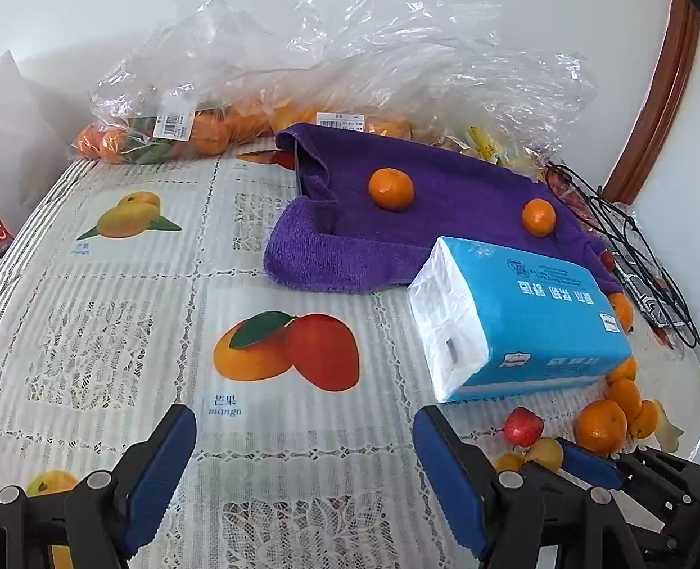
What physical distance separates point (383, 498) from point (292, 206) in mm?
181

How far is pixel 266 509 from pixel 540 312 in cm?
17.3

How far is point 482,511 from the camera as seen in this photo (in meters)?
0.062

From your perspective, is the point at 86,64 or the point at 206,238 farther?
the point at 86,64

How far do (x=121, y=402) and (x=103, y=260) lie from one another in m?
0.115

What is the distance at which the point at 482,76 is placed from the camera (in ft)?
1.042

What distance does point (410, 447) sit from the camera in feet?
0.542

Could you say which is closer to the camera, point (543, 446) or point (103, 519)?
point (103, 519)

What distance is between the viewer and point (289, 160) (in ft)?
1.140

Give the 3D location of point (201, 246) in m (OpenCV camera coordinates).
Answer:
(-0.104, -0.029, 0.230)

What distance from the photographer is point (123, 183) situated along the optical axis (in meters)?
0.266

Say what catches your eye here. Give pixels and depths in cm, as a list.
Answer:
- fruit-print tablecloth (97, 323): 16.7 cm

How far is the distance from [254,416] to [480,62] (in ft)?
1.309

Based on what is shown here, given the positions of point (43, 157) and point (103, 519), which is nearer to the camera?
point (103, 519)

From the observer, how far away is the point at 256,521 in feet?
0.399

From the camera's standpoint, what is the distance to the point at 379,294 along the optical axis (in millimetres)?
237

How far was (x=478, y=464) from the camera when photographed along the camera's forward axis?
0.078 metres

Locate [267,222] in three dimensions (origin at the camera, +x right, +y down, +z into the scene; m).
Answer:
(-0.063, -0.049, 0.263)
